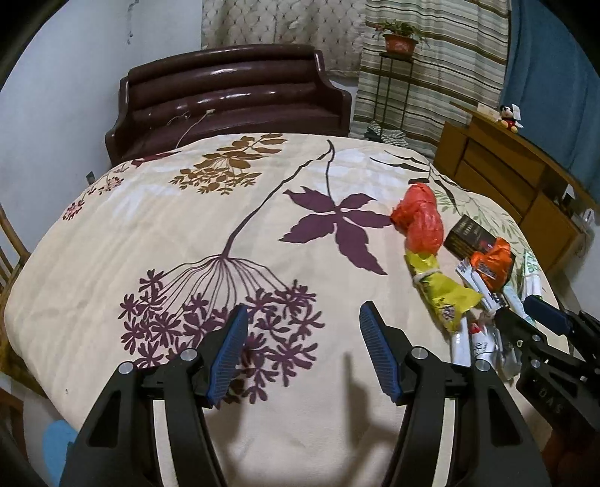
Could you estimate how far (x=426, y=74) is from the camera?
1.405 m

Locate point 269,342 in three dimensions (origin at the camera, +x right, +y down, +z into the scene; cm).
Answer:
(-2.3, 6.1, 14.5)

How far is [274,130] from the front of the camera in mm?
1494

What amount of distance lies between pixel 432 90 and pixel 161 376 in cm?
243.0

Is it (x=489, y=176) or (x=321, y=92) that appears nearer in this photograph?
(x=489, y=176)

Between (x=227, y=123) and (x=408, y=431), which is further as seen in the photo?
(x=227, y=123)

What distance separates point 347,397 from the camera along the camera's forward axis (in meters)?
0.122

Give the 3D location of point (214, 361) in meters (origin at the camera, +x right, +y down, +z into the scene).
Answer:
(-0.033, 0.040, 0.073)

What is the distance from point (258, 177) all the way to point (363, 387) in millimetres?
273

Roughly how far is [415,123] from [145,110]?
247.0 centimetres

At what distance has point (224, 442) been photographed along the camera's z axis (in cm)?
9.5

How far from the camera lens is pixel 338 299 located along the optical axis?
0.173 metres

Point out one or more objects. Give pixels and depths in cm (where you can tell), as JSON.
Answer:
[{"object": "red bag", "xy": [421, 217], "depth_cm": 19.7}, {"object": "chair", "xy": [18, 248]}]

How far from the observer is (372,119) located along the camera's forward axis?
6.286 feet

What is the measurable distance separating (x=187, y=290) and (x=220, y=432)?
0.111m

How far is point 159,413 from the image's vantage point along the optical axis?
98 mm

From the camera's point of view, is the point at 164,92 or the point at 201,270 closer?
the point at 201,270

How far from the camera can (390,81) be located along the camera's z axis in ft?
5.094
